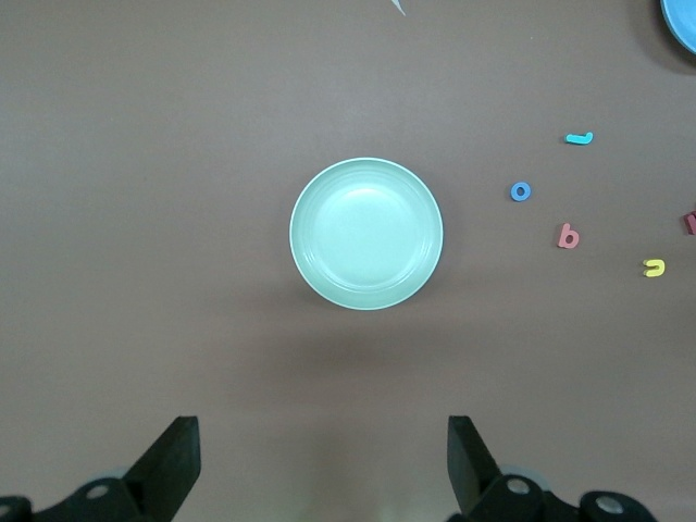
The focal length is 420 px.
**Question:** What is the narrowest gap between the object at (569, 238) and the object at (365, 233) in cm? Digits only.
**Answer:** 15.9

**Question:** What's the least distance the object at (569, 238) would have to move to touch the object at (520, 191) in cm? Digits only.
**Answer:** 6.3

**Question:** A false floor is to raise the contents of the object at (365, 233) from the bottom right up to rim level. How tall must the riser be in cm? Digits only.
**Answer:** 2.0

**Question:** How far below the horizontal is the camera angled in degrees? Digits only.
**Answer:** 80

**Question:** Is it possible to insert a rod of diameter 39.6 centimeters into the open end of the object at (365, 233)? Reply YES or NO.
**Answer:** NO.

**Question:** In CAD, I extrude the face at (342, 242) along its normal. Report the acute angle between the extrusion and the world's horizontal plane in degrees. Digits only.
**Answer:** 89

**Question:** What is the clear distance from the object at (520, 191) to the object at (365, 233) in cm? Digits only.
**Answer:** 9.7

